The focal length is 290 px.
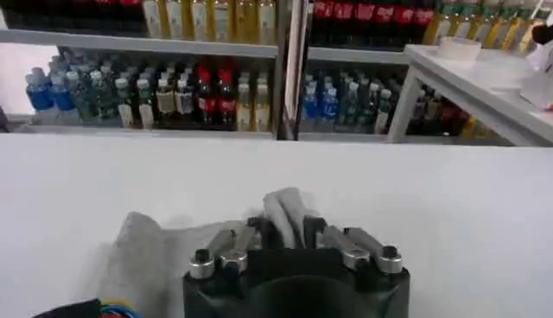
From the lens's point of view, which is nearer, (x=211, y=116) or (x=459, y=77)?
(x=459, y=77)

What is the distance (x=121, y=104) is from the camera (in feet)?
3.286

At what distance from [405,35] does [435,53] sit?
0.713 feet

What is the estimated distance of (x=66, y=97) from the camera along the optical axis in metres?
1.027

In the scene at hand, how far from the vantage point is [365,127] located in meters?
1.140

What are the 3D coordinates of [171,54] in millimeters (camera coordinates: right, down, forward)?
(-390, -392, 1021)

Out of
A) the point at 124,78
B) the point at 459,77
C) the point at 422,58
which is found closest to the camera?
the point at 459,77

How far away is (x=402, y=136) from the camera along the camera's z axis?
1.013 metres

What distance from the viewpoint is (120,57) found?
0.997m

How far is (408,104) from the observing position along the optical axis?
0.945m

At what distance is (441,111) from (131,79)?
118.0cm

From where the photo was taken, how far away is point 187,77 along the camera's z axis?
40.22 inches

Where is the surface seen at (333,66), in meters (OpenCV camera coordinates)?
(0.204, -0.377, 1.098)

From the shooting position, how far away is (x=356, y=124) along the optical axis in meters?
1.139

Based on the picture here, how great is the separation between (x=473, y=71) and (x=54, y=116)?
1.329m

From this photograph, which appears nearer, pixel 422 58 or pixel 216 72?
pixel 422 58

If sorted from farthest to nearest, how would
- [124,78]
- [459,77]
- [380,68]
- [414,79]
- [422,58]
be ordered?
[380,68] > [124,78] > [414,79] > [422,58] > [459,77]

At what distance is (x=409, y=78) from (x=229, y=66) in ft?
2.015

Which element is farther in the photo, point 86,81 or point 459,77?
point 86,81

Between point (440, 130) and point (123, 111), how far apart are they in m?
1.226

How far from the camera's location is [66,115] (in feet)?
3.389

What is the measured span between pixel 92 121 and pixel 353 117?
3.218 feet

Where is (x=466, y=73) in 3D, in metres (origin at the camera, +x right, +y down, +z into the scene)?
(0.442, -0.216, 0.672)
